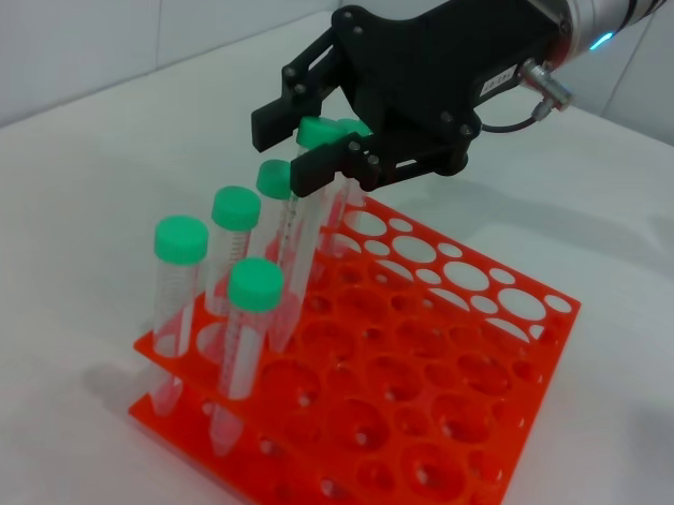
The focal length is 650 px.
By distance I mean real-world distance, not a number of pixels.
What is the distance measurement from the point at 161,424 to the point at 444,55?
217 mm

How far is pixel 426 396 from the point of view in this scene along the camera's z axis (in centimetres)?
31.5

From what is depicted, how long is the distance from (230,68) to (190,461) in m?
0.480

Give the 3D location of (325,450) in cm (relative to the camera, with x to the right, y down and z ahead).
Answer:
(-0.5, 8.3, 27.2)

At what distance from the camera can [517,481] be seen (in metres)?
0.354

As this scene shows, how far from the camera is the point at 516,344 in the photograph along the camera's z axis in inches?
14.70

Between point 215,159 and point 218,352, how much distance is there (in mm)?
267

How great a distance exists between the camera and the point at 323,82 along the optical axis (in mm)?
303

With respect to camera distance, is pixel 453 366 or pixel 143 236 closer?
pixel 453 366

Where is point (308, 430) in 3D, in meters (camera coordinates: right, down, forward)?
(-0.012, 0.077, 0.281)

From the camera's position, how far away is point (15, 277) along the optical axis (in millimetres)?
382

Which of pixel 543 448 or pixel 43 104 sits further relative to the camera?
pixel 43 104

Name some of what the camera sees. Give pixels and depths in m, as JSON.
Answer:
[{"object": "orange-red test tube rack", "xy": [453, 348], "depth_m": 0.346}]

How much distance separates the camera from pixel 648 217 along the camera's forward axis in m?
0.651

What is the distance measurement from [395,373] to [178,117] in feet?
1.158

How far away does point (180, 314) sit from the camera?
0.932 feet

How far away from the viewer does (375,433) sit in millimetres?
302

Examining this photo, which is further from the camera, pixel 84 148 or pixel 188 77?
pixel 188 77
